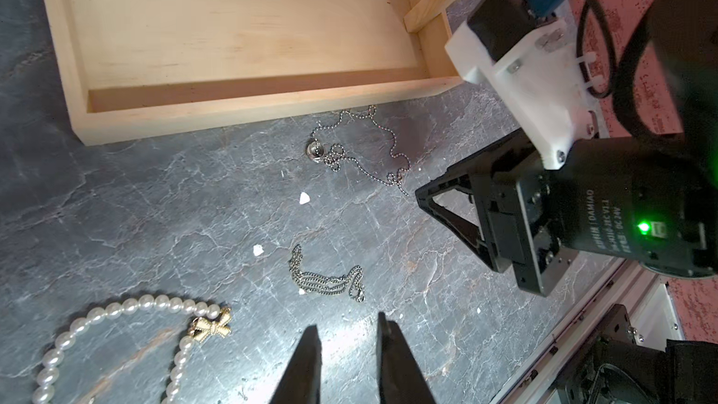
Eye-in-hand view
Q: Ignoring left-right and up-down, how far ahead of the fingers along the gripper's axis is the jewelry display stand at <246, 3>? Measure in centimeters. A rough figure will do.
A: Looks like 21 centimeters.
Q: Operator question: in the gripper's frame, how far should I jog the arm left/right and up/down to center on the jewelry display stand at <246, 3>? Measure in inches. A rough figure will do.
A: Shift 3 inches to the left and 3 inches up.
